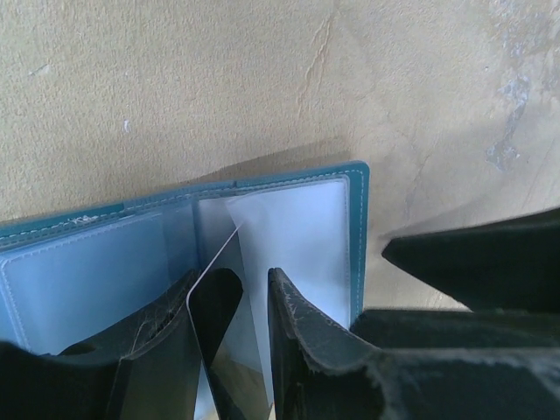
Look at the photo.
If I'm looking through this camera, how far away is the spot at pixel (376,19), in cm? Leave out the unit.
16.5
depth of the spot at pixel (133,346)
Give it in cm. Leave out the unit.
7.1
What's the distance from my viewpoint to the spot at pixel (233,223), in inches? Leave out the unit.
5.7
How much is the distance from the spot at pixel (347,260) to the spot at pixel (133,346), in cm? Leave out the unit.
12.3
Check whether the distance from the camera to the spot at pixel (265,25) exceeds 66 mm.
Yep
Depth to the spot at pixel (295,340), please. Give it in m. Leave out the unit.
0.077
